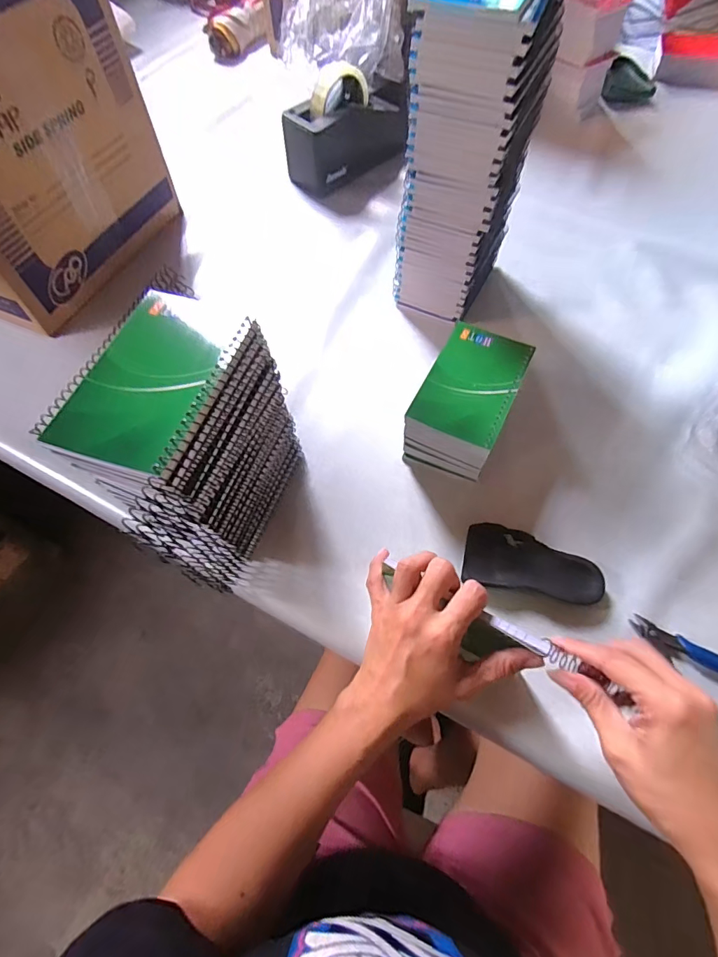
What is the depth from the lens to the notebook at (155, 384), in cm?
28.1
